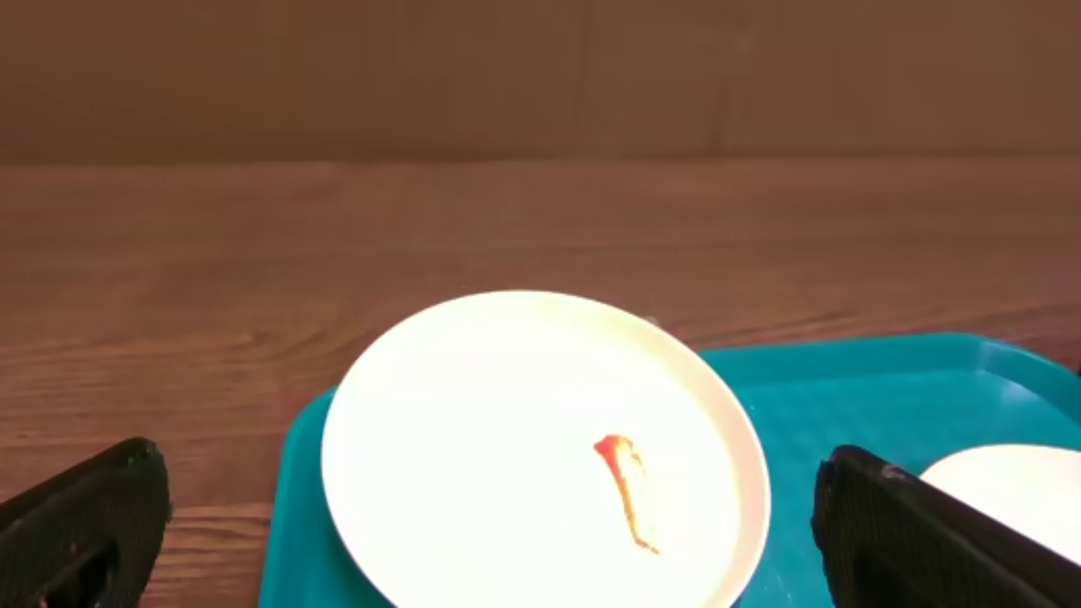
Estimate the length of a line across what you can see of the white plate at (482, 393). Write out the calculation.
Real size ≈ 18.2 cm
Opposite edges: (323, 449), (759, 449)
Apparent size = 759 - 323 = 436 px
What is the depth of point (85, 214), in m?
0.502
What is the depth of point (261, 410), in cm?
33.9
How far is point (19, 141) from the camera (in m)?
0.576
